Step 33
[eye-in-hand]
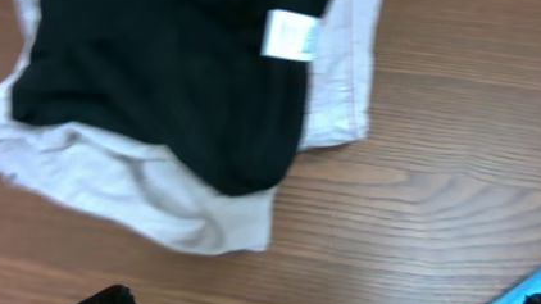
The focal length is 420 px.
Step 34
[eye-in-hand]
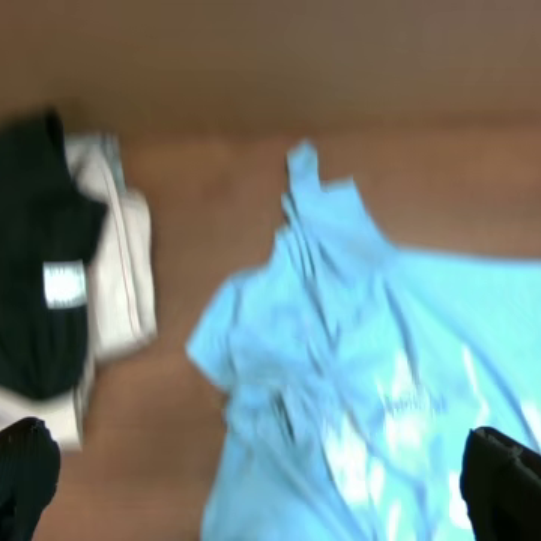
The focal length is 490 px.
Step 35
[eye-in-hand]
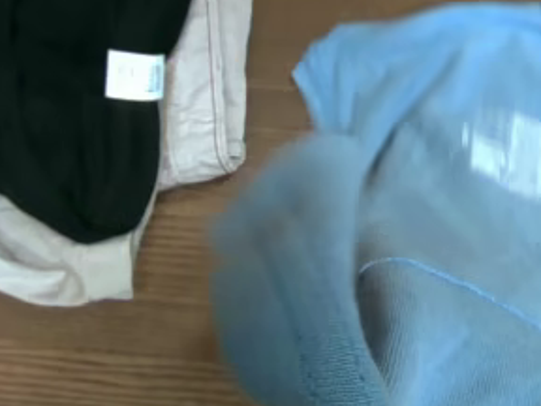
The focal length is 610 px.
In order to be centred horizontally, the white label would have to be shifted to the right.
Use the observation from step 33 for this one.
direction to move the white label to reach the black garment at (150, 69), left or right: left
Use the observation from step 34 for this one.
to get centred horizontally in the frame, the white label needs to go right.
